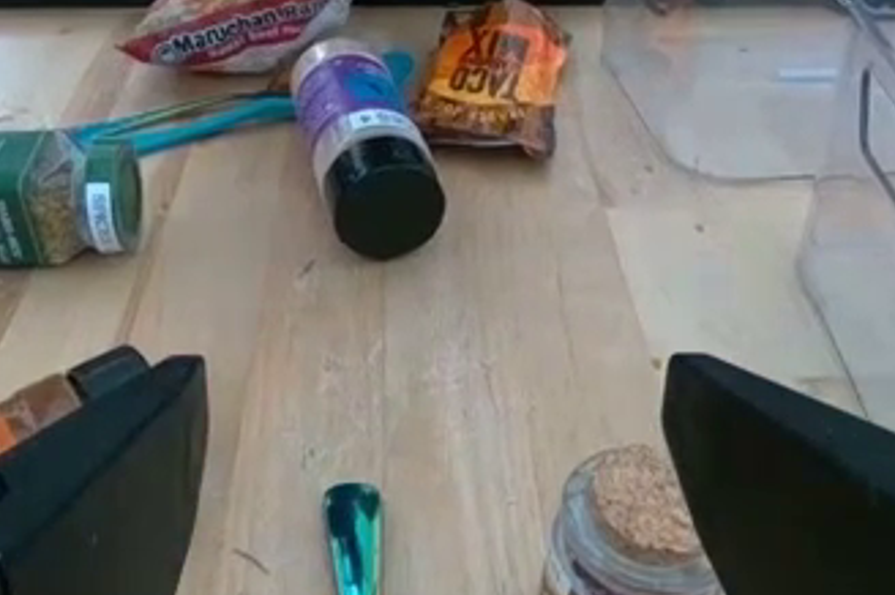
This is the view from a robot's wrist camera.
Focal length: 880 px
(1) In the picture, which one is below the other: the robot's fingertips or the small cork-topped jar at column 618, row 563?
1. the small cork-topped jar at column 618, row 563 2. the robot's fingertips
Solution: 1
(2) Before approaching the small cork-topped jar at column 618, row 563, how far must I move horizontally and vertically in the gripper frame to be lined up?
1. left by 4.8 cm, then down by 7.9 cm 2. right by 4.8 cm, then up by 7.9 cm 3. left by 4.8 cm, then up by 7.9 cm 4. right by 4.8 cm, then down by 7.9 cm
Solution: 4
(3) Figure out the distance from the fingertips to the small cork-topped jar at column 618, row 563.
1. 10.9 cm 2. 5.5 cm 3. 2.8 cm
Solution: 1
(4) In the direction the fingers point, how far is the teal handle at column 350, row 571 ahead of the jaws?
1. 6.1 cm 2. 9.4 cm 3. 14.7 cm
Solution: 2
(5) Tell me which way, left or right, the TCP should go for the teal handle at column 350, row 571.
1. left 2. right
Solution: 1
